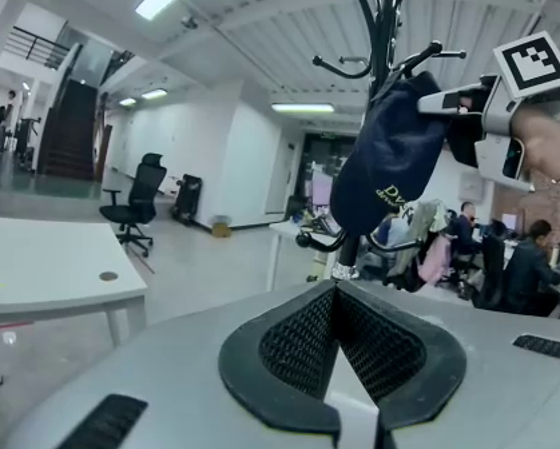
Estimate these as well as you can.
Please tell me the depth of the spot at (166, 106) as seen from the camera. (in feet) 14.7 feet
what depth is the spot at (382, 271) at
(in feet) 5.7 feet
depth from camera for the spot at (162, 67)
(in feet) 9.5 feet
distance from the rack at (382, 4) to the spot at (245, 120)? (in feet) 11.7 feet
Find the depth of the rack at (382, 4). (in feet) 0.8 feet
